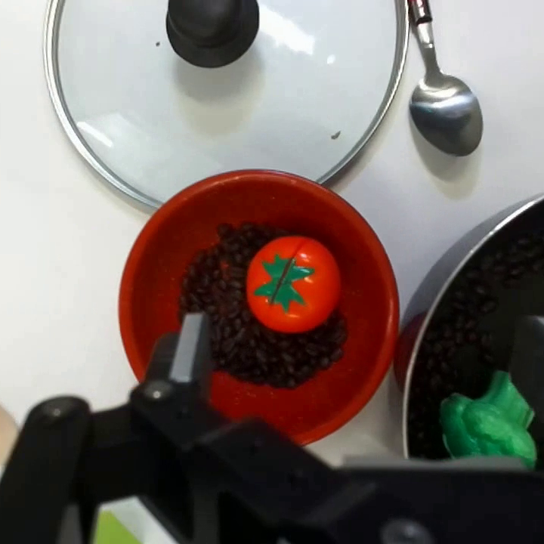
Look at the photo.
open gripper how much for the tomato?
Approximately 5.7 centimeters.
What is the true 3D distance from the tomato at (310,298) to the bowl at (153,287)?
I get 10.3 centimeters.
